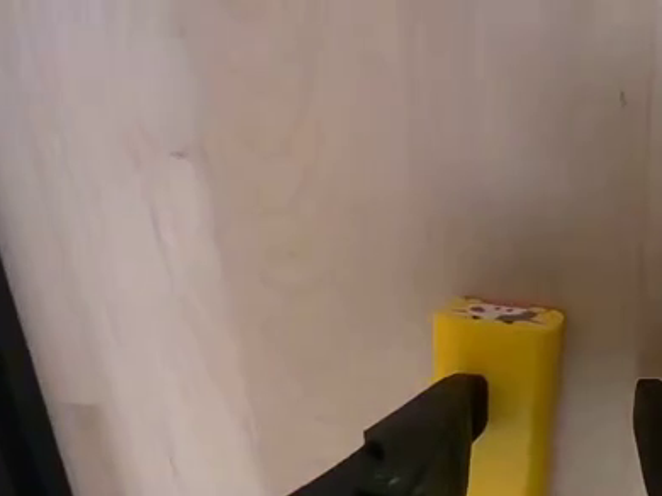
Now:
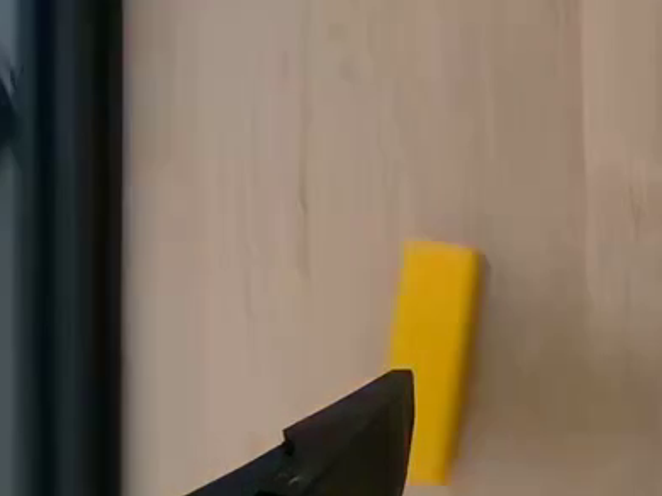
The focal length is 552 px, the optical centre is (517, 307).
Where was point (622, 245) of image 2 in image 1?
out of view
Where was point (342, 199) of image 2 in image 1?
out of view
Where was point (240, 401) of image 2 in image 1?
out of view
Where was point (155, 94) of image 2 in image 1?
out of view
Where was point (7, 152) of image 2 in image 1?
out of view
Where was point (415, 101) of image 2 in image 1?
out of view
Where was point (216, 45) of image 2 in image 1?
out of view
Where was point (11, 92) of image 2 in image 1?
out of view
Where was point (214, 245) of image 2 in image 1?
out of view
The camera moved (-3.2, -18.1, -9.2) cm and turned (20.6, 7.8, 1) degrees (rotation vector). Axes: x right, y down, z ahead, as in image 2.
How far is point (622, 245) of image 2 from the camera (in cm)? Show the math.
Match in image 1: out of view, so can't triangulate
Depth ≈ 18.9 cm
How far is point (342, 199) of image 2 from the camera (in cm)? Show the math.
Match in image 1: out of view, so can't triangulate
Depth ≈ 19.2 cm
